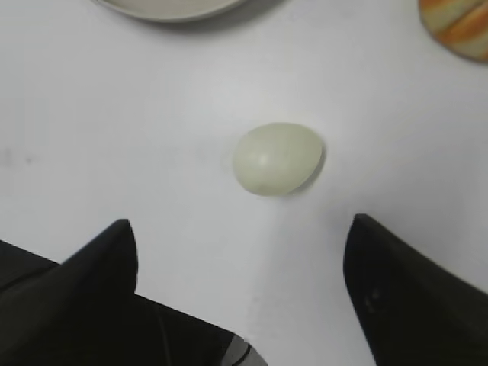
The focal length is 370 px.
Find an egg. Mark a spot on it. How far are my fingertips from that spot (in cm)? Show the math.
Where the fingertips would meet: pixel (242, 247), depth: about 12.1 cm
Egg: pixel (276, 158), depth: about 23.3 cm
Forward = object depth - fingertip depth = 23.3 - 12.1 = 11.2 cm
Right of the fingertips: about 2.0 cm
Down from the fingertips: about -3.2 cm
Straight-line distance = sqrt(forward^2 + right^2 + down^2) = sqrt(11.2^2 + 2.0^2 + (-3.2)^2) = 11.8 cm
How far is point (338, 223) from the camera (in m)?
0.24
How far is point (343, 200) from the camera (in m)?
0.24
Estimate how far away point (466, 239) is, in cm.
22.5
